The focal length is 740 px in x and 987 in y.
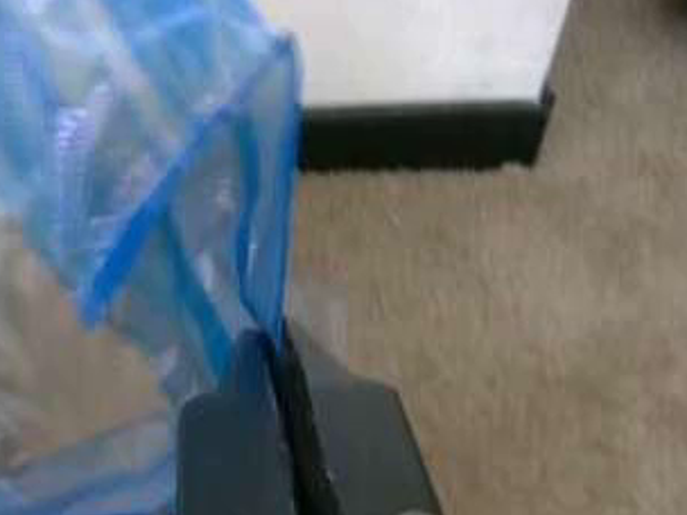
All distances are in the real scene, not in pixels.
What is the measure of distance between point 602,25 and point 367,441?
781 mm

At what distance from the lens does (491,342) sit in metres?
0.575

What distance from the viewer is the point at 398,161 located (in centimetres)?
66.2

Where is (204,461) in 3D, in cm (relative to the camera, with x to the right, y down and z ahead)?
(-2.0, 2.2, 10.3)

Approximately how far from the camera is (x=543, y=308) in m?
0.602

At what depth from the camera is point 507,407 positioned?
546 millimetres

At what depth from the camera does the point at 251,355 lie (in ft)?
0.423

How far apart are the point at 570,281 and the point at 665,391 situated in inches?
3.64

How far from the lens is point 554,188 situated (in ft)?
2.238

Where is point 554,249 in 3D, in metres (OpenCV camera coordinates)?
(0.166, -0.002, 0.641)

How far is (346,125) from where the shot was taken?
0.633 meters

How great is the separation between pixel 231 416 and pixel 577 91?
27.60 inches

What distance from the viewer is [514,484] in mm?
511

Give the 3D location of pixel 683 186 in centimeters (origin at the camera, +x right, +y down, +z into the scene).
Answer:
(28.5, -4.2, 70.5)

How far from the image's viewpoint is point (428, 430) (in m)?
0.524
